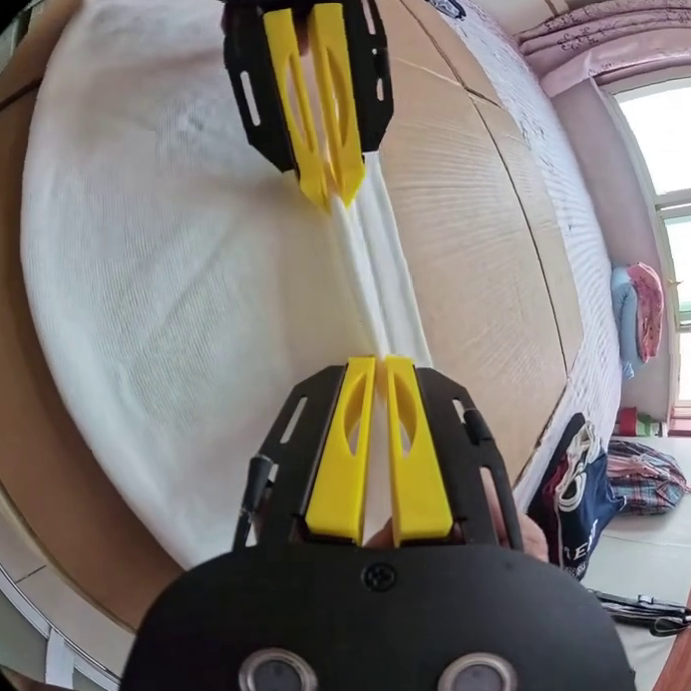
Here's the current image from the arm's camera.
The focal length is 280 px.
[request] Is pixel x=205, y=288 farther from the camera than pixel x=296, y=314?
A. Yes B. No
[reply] B. No
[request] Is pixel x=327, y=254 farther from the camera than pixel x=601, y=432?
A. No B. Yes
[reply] A. No
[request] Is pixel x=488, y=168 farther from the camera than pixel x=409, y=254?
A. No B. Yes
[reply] B. Yes
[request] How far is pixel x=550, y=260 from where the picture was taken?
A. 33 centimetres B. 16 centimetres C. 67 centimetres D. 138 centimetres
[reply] C. 67 centimetres
